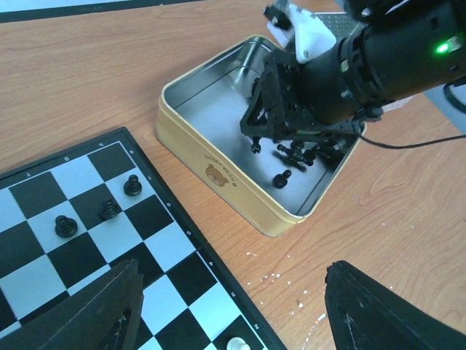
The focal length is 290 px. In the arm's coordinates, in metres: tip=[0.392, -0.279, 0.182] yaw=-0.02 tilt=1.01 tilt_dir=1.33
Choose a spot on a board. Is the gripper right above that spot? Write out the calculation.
Board: pixel (196, 306)
Where the gripper would land: (171, 316)
Gap right in the picture ≈ 0.019 m
Gap up in the picture ≈ 0.007 m
Picture right, in the arm's axes = (cos(yaw), sin(yaw)) = (cos(-0.02), sin(-0.02)) = (1.000, -0.020)
Picture up, in the arm's axes = (-sin(yaw), cos(yaw)) = (0.020, 1.000)
Move = gap right × picture right + gap up × picture up = 0.019 × (1.000, -0.020) + 0.007 × (0.020, 1.000) = (0.019, 0.007) m
Target = tip + move = (0.392, -0.279) + (0.019, 0.007) = (0.411, -0.272) m
Length of the move = √(0.019² + 0.007²) = 0.02025 m
Lined up (within 0.02 m)? 0.02025 ≥ 0.02, so no
